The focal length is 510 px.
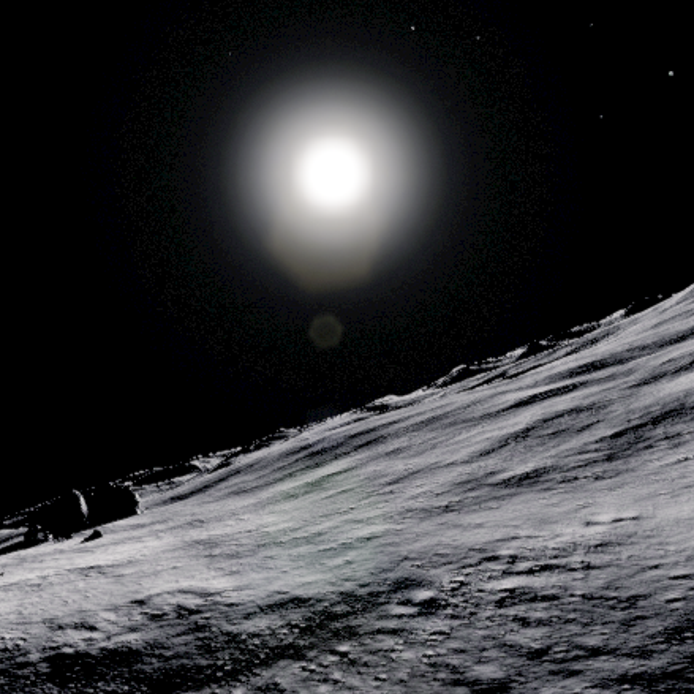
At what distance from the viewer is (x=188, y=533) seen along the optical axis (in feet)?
172

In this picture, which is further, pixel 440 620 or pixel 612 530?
pixel 612 530

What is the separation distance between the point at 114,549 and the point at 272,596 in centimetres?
3425

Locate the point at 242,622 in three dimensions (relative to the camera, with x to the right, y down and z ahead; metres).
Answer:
(-5.01, 13.31, 23.20)

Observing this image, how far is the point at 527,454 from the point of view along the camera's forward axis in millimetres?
40900

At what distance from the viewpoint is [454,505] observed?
3261 cm

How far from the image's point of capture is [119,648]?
23.0m

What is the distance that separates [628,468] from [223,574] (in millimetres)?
25268

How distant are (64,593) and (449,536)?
26.0 meters

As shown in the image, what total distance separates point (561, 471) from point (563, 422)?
1603cm

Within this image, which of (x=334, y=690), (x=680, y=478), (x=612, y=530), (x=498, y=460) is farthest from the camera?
(x=498, y=460)

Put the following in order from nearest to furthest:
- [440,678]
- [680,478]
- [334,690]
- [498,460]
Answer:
1. [440,678]
2. [334,690]
3. [680,478]
4. [498,460]

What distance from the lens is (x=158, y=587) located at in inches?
1211

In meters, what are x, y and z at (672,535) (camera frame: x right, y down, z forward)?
(12.23, 7.25, 19.22)

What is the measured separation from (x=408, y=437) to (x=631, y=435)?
45310 mm

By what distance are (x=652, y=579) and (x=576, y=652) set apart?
170 inches

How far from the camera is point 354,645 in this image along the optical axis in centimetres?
1852

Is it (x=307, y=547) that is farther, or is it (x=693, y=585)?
(x=307, y=547)

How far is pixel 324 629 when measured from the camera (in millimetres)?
20439

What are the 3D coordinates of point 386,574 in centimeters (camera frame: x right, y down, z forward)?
(190, 1138, 2435)

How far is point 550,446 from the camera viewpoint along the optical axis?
41.0 metres

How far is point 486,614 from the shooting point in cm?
1786
